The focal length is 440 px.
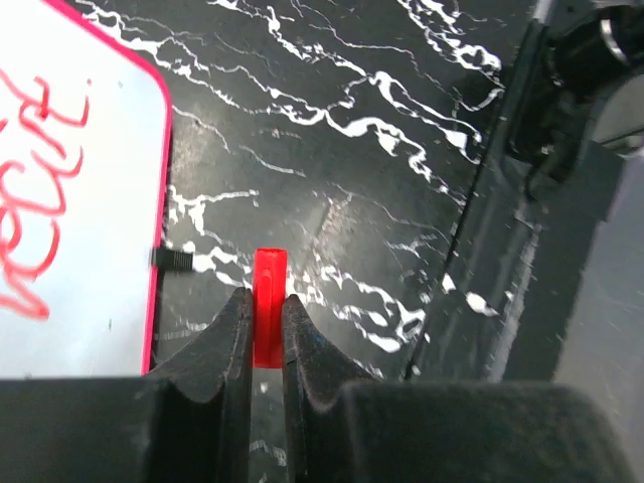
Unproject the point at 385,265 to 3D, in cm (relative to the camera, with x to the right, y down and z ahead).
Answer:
(4.8, 1.9, 34.5)

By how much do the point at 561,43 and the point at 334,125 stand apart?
0.205m

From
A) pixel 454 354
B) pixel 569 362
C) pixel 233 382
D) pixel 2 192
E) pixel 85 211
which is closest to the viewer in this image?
pixel 233 382

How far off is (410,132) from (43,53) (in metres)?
0.265

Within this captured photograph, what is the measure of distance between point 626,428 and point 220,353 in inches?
17.12

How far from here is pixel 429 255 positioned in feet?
1.171

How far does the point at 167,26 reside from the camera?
314 mm

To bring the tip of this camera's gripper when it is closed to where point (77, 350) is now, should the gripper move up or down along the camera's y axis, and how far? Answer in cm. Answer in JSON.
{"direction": "down", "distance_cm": 3.8}

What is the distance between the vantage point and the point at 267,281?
13.9cm

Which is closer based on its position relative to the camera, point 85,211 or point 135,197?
point 85,211

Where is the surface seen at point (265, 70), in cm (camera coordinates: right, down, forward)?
(-4.4, -13.1, 33.3)

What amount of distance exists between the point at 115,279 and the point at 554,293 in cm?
34.7

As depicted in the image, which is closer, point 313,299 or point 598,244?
point 313,299

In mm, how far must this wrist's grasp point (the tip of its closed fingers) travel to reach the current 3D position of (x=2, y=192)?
133

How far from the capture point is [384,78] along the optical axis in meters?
0.362

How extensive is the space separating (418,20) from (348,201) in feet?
0.561

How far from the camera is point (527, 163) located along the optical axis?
0.394 metres

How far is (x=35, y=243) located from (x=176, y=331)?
12.3 centimetres

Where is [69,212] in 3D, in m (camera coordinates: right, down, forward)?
(-0.130, -0.015, 0.211)

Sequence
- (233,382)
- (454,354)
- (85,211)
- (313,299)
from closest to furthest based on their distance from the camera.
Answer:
(233,382), (85,211), (313,299), (454,354)

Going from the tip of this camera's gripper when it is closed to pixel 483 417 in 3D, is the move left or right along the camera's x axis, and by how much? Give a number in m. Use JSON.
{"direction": "right", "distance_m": 0.031}

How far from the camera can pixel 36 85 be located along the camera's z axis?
0.193 meters

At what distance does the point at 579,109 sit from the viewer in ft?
1.318

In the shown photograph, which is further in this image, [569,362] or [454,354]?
[569,362]

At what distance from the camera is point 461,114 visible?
38.0 centimetres

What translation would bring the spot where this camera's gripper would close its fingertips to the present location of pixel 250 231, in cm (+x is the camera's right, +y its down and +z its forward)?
(-3.4, -2.6, 16.8)

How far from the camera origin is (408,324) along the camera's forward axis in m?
0.345
